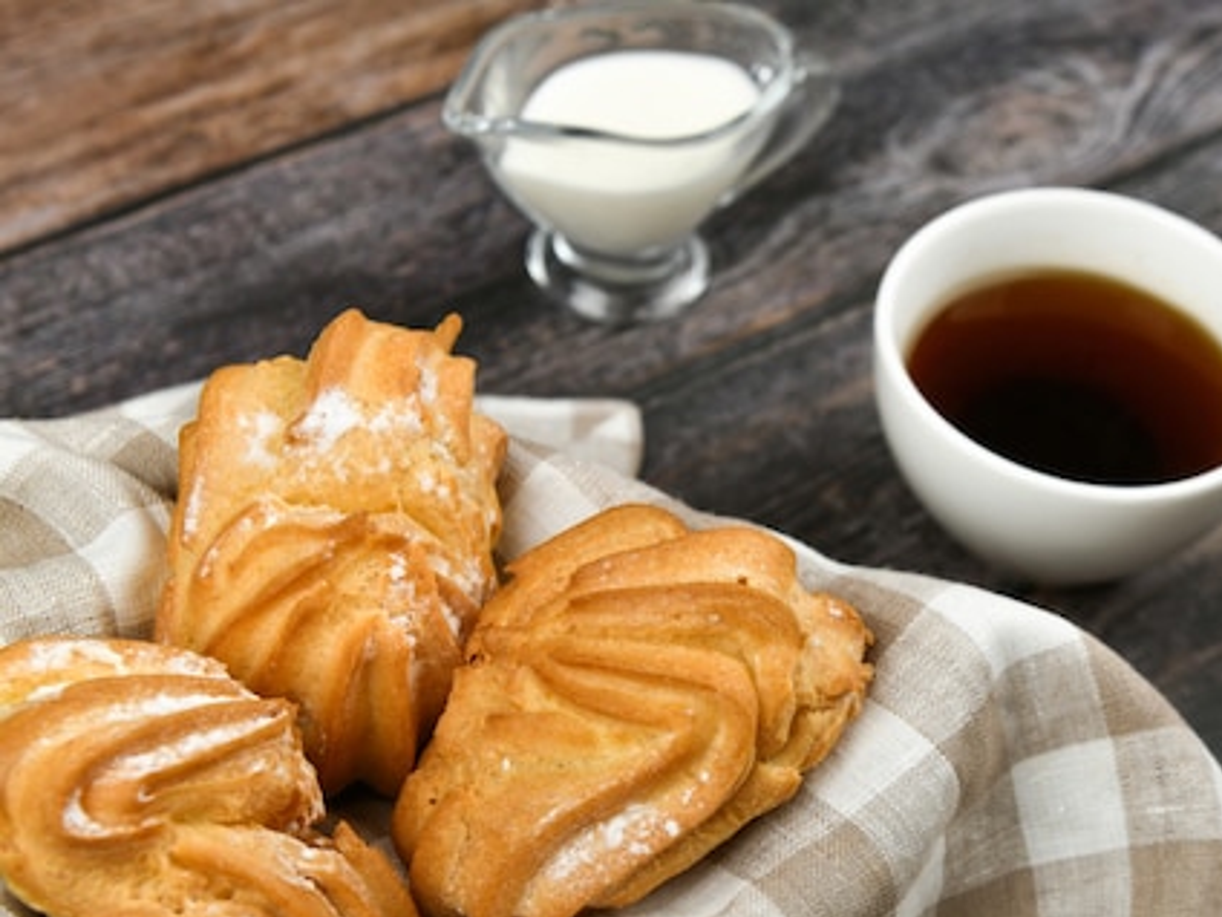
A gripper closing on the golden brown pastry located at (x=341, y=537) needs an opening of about 2 inches.
